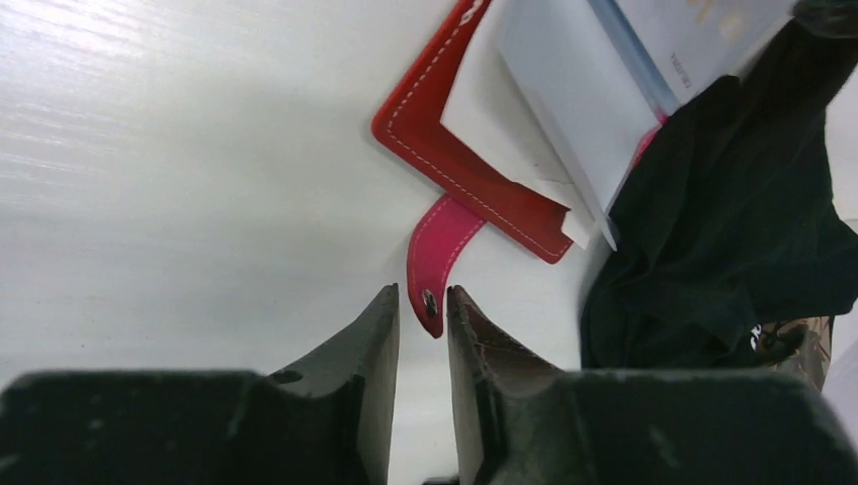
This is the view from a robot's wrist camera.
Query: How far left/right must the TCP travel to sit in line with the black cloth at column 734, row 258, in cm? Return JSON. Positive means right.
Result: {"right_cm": 14.0}
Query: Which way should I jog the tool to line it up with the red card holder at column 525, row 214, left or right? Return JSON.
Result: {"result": "right"}
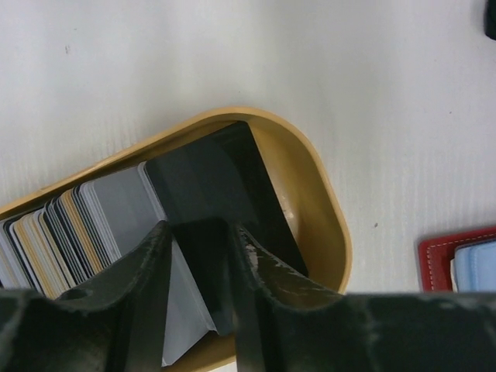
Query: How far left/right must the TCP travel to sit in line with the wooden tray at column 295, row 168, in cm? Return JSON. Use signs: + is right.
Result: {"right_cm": 4.6}
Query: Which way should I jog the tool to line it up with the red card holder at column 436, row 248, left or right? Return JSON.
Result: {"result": "right"}
